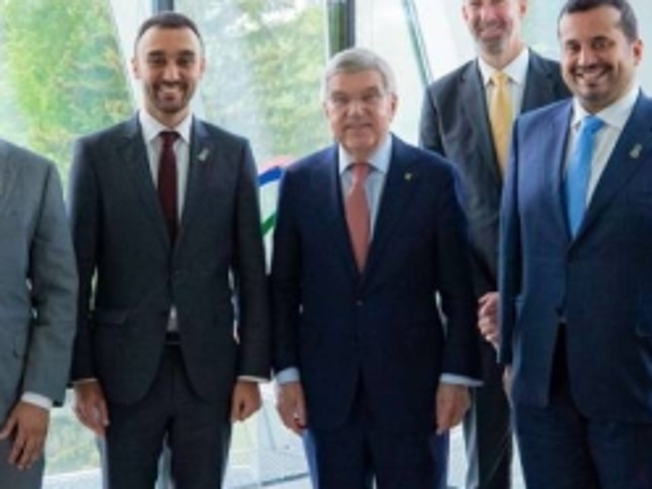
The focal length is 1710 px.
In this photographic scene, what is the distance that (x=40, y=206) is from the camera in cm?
419

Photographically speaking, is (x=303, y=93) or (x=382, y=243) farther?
(x=303, y=93)

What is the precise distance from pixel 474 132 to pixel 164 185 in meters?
1.05

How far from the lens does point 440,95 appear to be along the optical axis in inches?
201

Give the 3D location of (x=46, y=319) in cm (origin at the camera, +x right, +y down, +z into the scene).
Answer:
(-69, 18, 416)

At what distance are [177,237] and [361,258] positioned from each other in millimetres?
476

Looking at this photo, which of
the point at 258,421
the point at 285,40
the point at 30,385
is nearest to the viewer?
the point at 30,385

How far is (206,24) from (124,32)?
386mm

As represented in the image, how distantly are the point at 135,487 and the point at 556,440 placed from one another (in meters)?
1.07

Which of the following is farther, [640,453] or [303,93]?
[303,93]

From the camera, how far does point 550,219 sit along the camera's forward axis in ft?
13.8

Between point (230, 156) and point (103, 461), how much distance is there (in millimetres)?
858

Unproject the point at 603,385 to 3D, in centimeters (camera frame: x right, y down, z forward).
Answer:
(66, 34, 411)

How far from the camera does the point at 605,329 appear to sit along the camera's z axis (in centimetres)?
410

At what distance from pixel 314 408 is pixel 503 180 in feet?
3.13

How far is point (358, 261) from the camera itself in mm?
4386

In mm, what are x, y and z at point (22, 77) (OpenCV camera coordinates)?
(-1145, -630, 6406)

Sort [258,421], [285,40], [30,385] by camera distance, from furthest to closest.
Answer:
1. [285,40]
2. [258,421]
3. [30,385]

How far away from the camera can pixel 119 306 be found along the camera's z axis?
14.1 feet

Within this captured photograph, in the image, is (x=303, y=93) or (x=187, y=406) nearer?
(x=187, y=406)

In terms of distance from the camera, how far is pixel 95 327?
432 centimetres

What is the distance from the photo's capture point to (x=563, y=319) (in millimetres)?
4160

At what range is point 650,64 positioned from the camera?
17.7 feet
